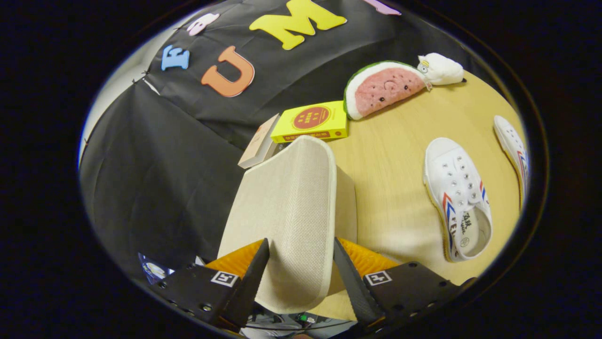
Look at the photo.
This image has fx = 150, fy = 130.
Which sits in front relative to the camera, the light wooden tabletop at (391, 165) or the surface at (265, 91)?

the light wooden tabletop at (391, 165)

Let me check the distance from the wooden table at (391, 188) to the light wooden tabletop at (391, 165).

around 63 millimetres

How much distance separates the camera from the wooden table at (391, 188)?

around 262 millimetres

